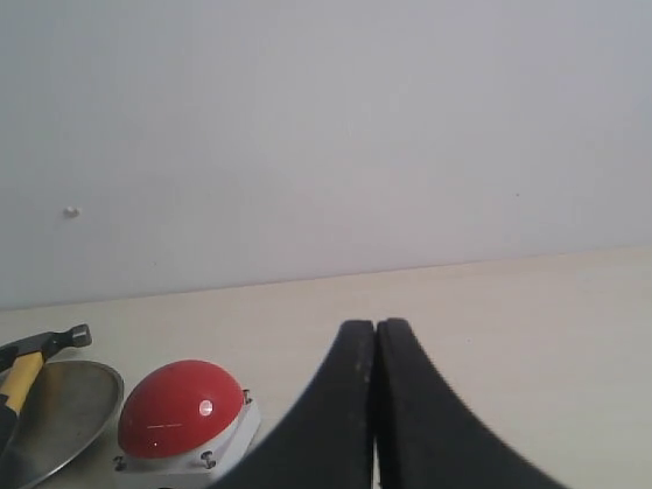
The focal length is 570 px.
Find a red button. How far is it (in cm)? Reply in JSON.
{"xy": [180, 409], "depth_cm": 39.9}
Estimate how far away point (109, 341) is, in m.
0.63
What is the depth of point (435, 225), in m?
0.68
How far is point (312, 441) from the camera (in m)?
0.07
